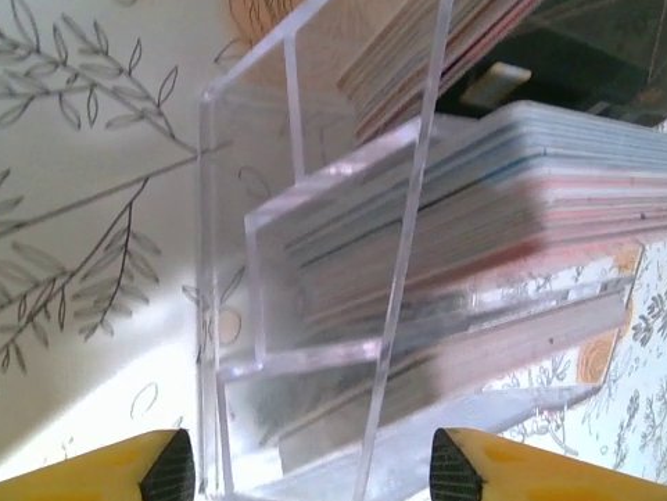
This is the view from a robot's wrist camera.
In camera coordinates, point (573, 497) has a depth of 7.2 centimeters.
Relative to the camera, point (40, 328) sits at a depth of 9.5 centimeters.
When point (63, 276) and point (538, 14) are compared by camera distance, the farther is point (63, 276).
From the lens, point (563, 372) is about 24.7 centimeters away.
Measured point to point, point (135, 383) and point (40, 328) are 2.3 centimeters apart.
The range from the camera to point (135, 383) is 10.9 centimeters.
